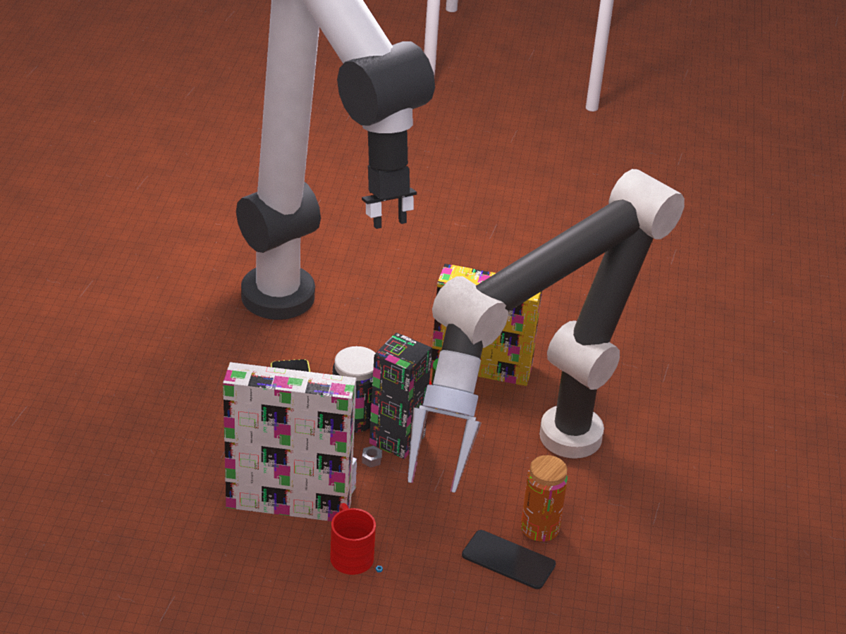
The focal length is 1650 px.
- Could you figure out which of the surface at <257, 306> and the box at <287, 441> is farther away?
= surface at <257, 306>
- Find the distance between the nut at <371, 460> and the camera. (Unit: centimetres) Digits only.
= 280
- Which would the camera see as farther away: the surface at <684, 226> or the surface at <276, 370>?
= surface at <684, 226>
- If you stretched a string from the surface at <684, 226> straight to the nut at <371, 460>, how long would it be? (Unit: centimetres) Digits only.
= 98
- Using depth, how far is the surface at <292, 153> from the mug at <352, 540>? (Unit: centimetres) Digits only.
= 72
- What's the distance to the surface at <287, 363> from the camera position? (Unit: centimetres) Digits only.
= 300
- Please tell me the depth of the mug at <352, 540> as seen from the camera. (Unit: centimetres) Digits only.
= 257
